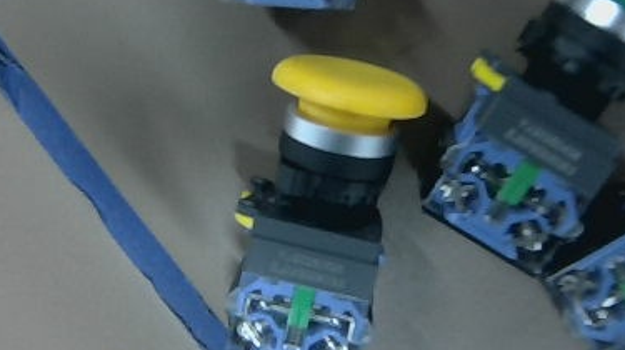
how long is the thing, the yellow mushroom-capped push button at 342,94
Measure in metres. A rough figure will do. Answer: 0.04 m
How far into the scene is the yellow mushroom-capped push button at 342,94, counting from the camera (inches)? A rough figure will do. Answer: 7 in
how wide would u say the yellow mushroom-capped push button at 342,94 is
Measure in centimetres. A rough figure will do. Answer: 2 cm
